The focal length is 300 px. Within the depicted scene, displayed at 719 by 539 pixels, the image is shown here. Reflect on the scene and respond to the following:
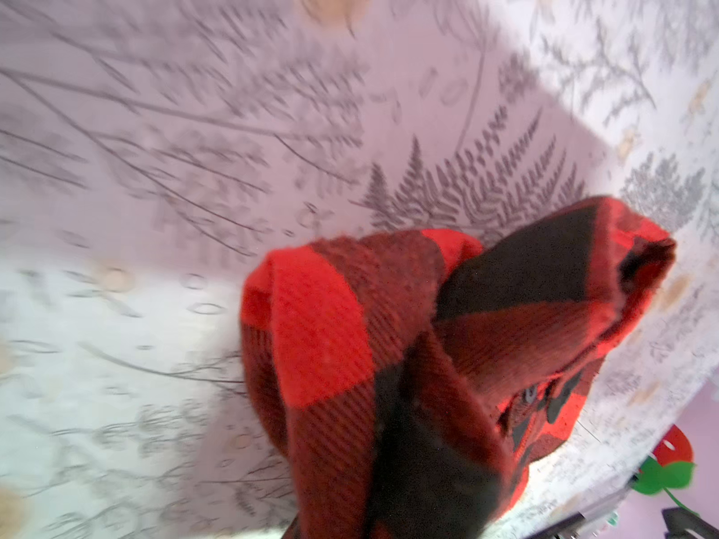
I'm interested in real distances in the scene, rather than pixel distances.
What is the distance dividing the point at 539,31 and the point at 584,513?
0.688 meters

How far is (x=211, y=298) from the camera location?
108 millimetres

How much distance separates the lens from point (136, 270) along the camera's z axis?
0.311ft

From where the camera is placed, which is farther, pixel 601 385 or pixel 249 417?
pixel 601 385

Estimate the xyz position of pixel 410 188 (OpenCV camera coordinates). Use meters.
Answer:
(0.021, -0.031, 0.127)

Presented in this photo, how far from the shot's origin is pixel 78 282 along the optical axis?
0.090 metres

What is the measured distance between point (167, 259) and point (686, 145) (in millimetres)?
301

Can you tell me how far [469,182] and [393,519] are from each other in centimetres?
12.2

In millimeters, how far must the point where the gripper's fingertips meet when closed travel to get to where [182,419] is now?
77

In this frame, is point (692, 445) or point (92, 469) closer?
point (92, 469)

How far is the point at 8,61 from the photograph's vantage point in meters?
0.069

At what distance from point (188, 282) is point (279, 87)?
0.218ft

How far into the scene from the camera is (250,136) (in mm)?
95

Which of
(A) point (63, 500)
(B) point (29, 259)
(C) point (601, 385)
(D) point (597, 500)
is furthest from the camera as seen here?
(D) point (597, 500)

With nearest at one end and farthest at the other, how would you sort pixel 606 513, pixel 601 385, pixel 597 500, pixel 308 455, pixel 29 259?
pixel 308 455
pixel 29 259
pixel 601 385
pixel 597 500
pixel 606 513

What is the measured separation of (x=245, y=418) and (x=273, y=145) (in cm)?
11.1

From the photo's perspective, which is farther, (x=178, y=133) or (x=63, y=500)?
(x=63, y=500)

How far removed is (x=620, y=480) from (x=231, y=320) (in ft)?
2.476

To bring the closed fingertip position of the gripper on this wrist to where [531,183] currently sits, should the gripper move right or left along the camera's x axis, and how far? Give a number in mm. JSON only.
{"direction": "right", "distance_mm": 89}

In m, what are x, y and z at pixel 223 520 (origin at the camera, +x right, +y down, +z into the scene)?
(-0.073, 0.125, 0.154)

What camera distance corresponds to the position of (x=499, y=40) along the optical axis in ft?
0.388

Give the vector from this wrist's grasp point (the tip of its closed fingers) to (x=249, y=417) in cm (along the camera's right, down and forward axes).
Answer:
(-4.8, 1.0, 4.4)

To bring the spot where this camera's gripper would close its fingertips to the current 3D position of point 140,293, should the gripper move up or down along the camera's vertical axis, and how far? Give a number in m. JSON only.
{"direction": "up", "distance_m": 0.047}

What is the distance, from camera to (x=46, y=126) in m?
0.075

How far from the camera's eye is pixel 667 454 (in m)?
0.568

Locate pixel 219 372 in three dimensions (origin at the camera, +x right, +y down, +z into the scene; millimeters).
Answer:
(-57, 39, 121)

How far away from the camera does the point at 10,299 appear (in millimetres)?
84
